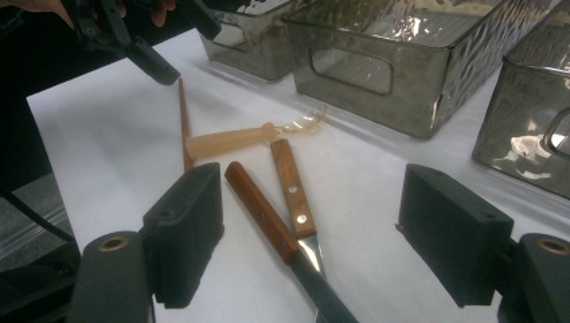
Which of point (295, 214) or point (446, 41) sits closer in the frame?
point (295, 214)

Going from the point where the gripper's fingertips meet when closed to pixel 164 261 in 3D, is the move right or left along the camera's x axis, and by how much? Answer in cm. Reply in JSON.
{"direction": "left", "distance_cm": 3.6}

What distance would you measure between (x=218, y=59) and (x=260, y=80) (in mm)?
88

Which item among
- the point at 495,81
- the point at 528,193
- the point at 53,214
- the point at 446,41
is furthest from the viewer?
the point at 53,214

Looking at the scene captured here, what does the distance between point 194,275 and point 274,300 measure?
0.103 m

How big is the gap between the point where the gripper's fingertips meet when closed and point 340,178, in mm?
113

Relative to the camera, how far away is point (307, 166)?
0.771 ft

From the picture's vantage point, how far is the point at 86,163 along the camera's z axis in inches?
11.30

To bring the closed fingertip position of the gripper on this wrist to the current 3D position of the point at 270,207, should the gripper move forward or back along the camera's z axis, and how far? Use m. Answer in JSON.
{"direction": "forward", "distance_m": 0.079}

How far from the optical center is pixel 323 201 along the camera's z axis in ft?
0.681

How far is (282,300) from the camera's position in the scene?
163mm

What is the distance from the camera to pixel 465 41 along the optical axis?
18.9cm

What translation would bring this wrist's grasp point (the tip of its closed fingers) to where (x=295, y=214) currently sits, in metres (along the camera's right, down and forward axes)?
(-0.002, 0.027, 0.075)

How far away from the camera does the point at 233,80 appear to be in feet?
1.195

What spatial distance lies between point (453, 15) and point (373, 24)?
11.2cm

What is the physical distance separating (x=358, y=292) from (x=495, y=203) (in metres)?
0.105

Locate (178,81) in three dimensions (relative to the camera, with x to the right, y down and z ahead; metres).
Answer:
(-0.141, -0.106, 0.386)

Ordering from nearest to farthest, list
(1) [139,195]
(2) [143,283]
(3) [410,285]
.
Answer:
1. (2) [143,283]
2. (3) [410,285]
3. (1) [139,195]

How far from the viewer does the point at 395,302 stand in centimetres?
15.2

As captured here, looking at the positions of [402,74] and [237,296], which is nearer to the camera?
[237,296]

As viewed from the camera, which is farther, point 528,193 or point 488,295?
point 528,193

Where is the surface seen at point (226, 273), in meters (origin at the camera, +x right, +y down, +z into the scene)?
(-0.036, 0.069, 0.180)

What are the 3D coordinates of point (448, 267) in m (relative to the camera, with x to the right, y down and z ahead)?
(0.044, 0.029, 0.079)

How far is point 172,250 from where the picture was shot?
0.216 ft

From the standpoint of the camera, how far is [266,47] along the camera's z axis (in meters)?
0.311

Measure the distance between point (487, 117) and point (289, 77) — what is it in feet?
0.704

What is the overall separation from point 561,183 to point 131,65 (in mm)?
517
